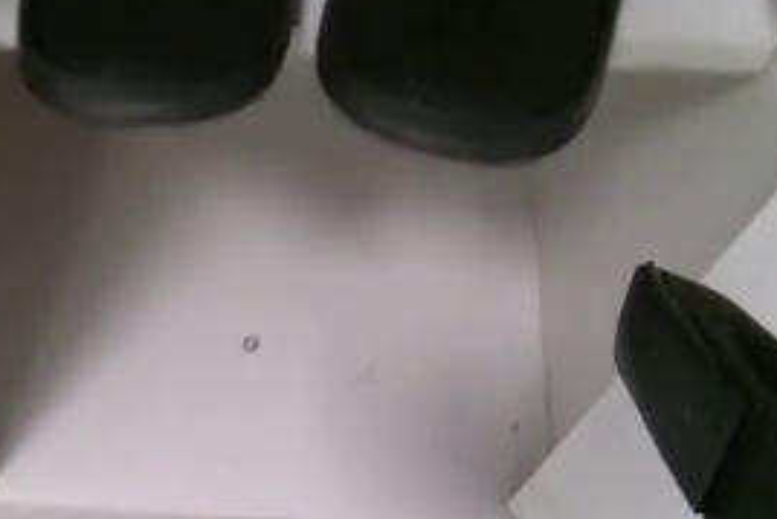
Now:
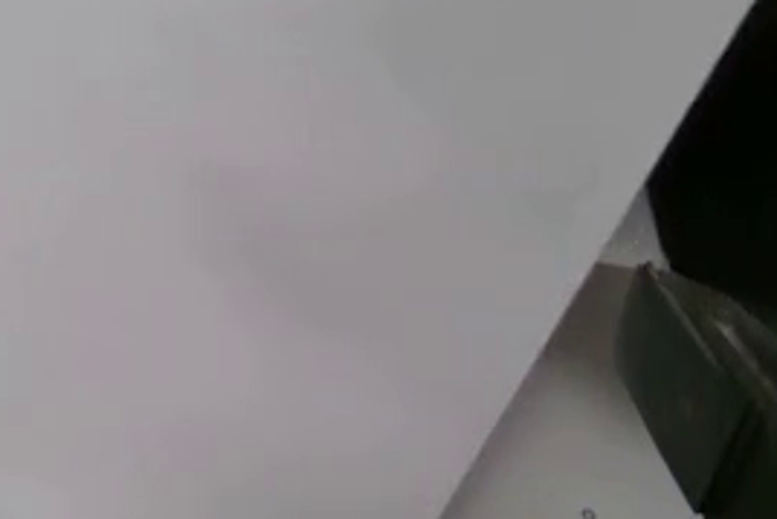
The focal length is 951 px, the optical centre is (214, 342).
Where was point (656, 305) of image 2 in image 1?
on the gripper
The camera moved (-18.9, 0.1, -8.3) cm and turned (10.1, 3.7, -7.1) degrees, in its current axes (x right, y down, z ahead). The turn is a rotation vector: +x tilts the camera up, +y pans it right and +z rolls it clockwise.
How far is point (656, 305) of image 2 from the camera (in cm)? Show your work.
Match in image 1: it moves with the camera, so can't triangulate
Depth ≈ 12.0 cm
